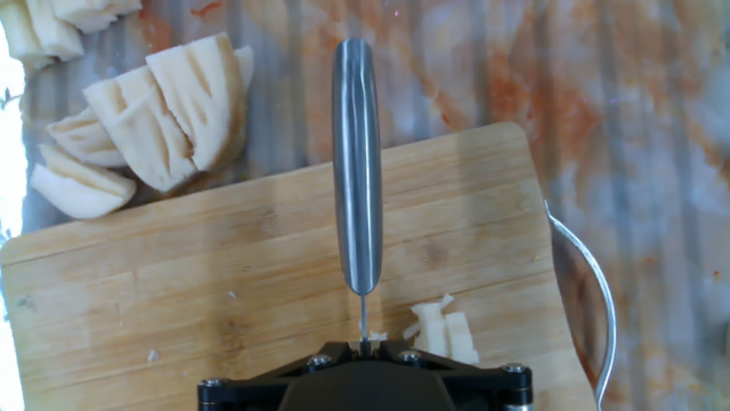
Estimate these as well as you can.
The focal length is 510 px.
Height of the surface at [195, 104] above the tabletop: 4.0cm.
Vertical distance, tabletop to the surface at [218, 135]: 3.1cm.
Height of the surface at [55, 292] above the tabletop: 1.9cm.
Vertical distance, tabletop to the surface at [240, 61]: 2.1cm.
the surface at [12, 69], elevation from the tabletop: 0.0cm.
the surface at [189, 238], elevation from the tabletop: 1.8cm.
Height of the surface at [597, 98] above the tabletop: 0.0cm.
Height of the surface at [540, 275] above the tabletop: 1.7cm.
